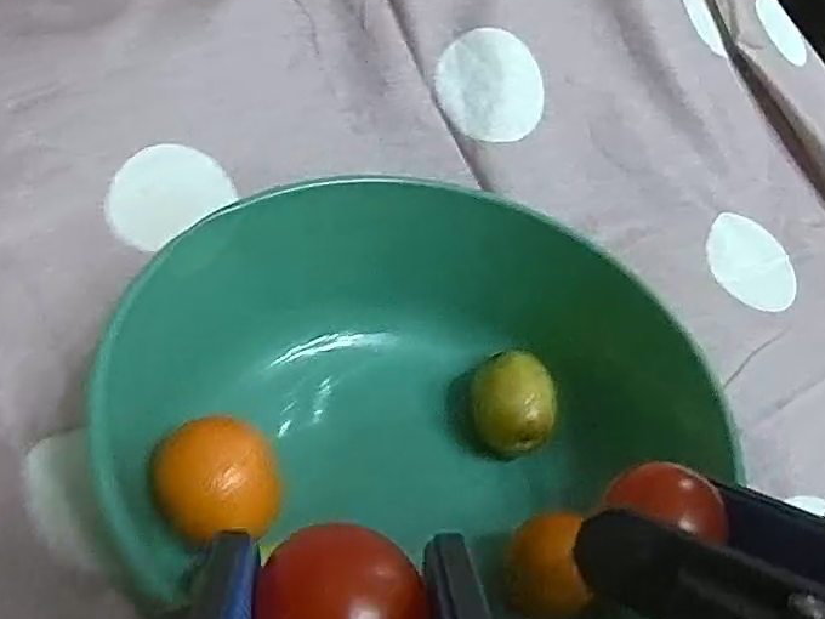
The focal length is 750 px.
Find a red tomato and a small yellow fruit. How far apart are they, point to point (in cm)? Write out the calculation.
Red tomato: pixel (337, 596), depth ≈ 10.5 cm
Small yellow fruit: pixel (513, 393), depth ≈ 28.5 cm
Offset across the image ≈ 7.0 cm
Depth offset = 28.5 - 10.5 = 18.0 cm
Total distance = √(offset across the image² + depth offset²) = √(7.0² + 18.0²) = 19.3 cm
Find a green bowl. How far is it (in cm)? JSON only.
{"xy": [337, 312], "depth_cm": 30.9}
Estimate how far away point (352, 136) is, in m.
0.41
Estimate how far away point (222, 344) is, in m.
0.28
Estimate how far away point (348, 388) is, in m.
0.31
